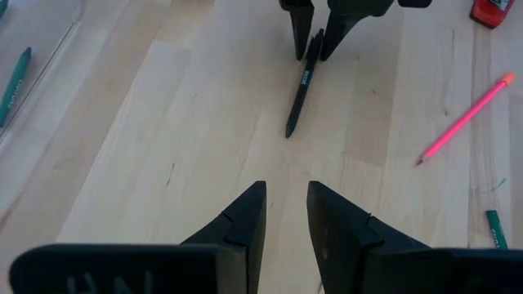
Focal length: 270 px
Query: Two claims: the pink pencil near [509, 77] is to the left of the pen near [20, 69], or the pink pencil near [509, 77] is to the right of the pen near [20, 69], from the camera's view. Which direction appears in the true claim: left or right?
Result: Right
Query: If a robot that mixes up left and right were told to grab the one on the right in this view, which of the pink pencil near [509, 77] or the pen near [20, 69] would it grab?
Result: The pen
